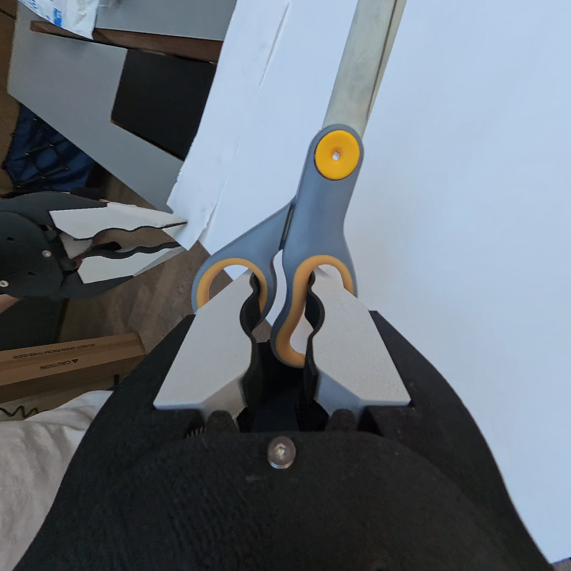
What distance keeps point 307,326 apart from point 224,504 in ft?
0.463

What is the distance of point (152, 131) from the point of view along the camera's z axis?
0.292 meters

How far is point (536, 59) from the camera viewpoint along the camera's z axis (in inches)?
4.57

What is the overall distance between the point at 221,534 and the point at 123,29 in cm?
53.8

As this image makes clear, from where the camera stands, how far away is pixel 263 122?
202 mm

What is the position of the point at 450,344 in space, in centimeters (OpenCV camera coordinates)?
(9.1, 3.2, 13.2)

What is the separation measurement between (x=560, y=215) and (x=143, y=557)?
183 mm

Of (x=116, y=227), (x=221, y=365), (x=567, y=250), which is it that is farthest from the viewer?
(x=116, y=227)

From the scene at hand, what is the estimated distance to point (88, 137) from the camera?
15.32 inches

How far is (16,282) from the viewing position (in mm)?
203

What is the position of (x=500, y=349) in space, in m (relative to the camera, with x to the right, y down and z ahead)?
(0.108, 0.032, 0.121)

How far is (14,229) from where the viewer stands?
187 millimetres

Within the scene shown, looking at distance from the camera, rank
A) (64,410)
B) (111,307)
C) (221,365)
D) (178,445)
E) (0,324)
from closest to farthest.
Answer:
(178,445) < (221,365) < (64,410) < (111,307) < (0,324)

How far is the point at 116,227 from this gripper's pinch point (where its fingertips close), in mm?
166

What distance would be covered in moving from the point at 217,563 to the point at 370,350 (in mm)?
60

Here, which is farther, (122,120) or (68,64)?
(68,64)

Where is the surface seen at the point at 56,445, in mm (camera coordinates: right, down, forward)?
(-217, 152, 228)

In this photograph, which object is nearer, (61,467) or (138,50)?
(61,467)

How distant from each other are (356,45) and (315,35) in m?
0.142

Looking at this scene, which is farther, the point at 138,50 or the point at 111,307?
the point at 111,307

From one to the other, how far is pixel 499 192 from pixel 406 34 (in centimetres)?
11.4

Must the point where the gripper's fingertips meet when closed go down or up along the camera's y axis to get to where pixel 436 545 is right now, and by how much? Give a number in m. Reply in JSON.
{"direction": "down", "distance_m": 0.055}

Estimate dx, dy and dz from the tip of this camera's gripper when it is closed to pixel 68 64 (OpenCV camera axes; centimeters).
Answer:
(-39.4, -39.0, 28.5)

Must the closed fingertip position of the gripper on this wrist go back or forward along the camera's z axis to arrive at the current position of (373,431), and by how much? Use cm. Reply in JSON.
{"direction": "back", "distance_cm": 9.4}

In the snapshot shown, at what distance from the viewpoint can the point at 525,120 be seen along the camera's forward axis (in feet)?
0.388

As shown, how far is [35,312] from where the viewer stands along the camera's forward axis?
2.490 m

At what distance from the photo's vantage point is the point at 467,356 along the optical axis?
128mm
